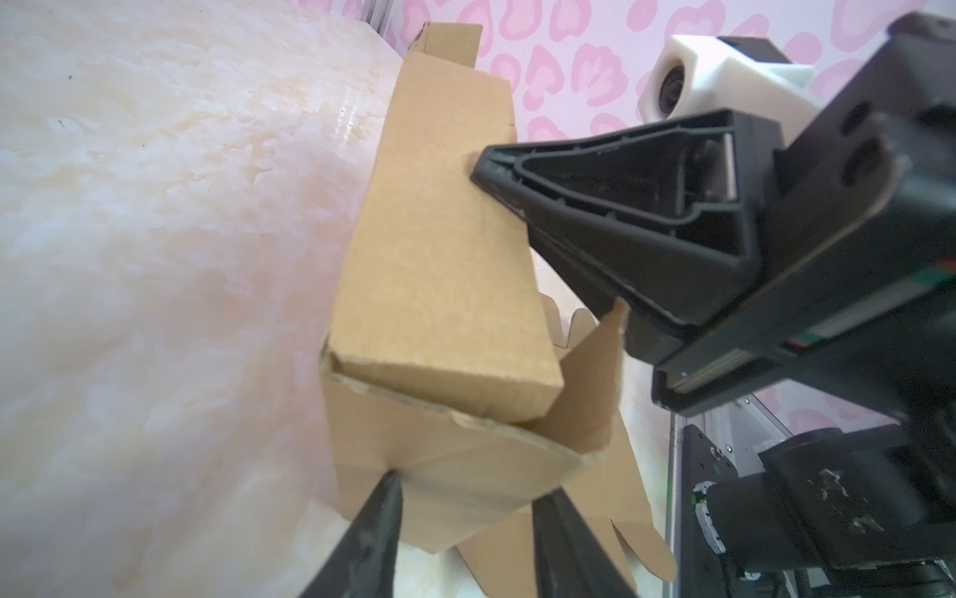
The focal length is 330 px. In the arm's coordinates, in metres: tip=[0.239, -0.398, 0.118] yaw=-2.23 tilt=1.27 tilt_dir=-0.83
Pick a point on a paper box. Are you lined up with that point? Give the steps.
Paper box: at (439, 362)
Where the gripper would land if it went straight down: (462, 492)
Error right in the image ≈ -0.027 m
Error up in the image ≈ 0.010 m
Image right, in the arm's axes = (cos(yaw), sin(yaw)) = (cos(-2.23), sin(-2.23)) = (-0.612, -0.790)
Image up, in the arm's axes = (-sin(yaw), cos(yaw)) = (0.790, -0.612)
Move = error right · image right + error up · image up = -0.027 · (-0.612, -0.790) + 0.010 · (0.790, -0.612) = (0.024, 0.015) m
Target = tip + move = (0.239, -0.398) + (0.024, 0.015) = (0.263, -0.383) m
Length of the move = √(0.024² + 0.015²) = 0.028 m
Lined up (within 0.02 m)? 0.028 ≥ 0.02, so no
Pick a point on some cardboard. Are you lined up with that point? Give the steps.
Cardboard: at (595, 497)
Where the gripper would land if it went straight down: (462, 492)
Error right in the image ≈ 0.181 m
Error up in the image ≈ 0.047 m
Image right, in the arm's axes = (cos(yaw), sin(yaw)) = (cos(-2.23), sin(-2.23)) = (-0.612, -0.790)
Image up, in the arm's axes = (-sin(yaw), cos(yaw)) = (0.790, -0.612)
Move = error right · image right + error up · image up = 0.181 · (-0.612, -0.790) + 0.047 · (0.790, -0.612) = (-0.074, -0.172) m
Target = tip + move = (0.239, -0.398) + (-0.074, -0.172) = (0.165, -0.570) m
Length of the move = √((-0.074)² + (-0.172)²) = 0.187 m
Lined up (within 0.02 m)? 0.187 ≥ 0.02, so no
